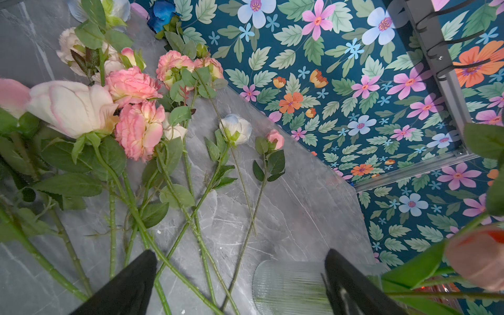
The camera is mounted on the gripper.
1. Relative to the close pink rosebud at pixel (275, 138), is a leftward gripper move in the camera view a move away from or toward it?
away from
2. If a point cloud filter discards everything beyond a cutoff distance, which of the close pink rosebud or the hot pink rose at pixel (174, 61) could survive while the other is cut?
the hot pink rose
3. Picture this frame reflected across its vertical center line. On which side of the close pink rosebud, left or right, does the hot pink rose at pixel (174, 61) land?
right
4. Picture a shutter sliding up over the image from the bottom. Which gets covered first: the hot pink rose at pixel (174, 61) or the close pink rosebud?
the close pink rosebud
